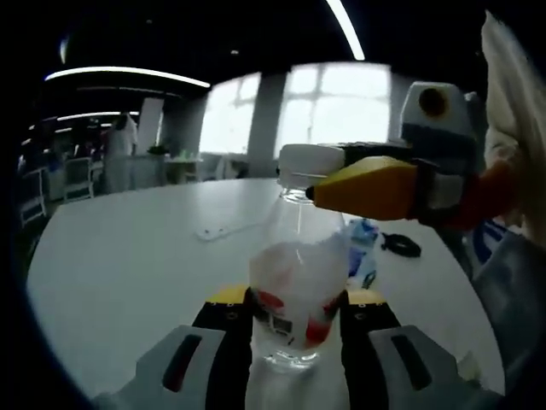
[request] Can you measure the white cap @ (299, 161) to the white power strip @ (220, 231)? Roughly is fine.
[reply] 14 in.
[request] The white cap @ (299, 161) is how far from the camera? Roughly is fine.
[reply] 3 in.
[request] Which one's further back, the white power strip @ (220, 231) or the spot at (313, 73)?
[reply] The spot at (313, 73).
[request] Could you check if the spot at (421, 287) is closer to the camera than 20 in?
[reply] Yes.
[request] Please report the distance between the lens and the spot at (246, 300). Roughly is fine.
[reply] 4 in.
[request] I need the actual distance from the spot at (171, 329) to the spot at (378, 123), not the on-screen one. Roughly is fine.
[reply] 107 in.
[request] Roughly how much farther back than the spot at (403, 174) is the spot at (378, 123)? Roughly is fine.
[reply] 80 in.
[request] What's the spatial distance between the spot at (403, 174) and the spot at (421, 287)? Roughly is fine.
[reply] 12 in.
